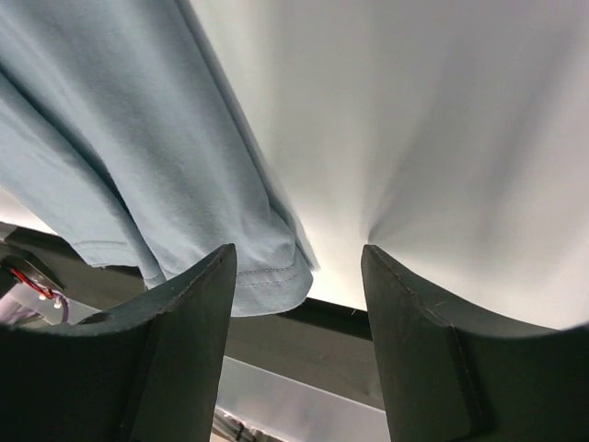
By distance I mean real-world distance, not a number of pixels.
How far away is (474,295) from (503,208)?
58mm

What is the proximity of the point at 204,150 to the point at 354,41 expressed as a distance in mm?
90

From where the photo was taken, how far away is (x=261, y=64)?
0.445 feet

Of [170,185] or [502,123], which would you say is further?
[170,185]

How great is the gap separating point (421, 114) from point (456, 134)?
0.046ft

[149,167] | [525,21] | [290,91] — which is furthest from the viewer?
[149,167]

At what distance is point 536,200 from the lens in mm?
129

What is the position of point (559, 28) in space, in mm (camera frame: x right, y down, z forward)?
(70, -53, 93)

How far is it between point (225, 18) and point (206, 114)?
1.69 inches

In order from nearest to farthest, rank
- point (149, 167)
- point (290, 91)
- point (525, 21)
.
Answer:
point (525, 21) → point (290, 91) → point (149, 167)

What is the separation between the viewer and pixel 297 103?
0.141m

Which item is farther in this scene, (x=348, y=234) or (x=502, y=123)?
(x=348, y=234)

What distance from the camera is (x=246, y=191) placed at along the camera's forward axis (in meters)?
0.183

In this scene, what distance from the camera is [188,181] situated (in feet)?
0.622

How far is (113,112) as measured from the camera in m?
0.171

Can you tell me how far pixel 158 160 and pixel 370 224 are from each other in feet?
0.378

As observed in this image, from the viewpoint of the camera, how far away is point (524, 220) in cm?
13.7

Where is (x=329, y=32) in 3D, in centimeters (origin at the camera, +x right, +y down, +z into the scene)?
(1.0, -6.5, 11.7)

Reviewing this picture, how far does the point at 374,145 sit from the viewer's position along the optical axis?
141mm

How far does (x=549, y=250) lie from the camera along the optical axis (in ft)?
0.464

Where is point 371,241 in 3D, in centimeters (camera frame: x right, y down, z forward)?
(3.6, 0.8, 18.0)

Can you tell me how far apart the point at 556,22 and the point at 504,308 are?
129mm

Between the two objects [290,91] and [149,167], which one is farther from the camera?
[149,167]
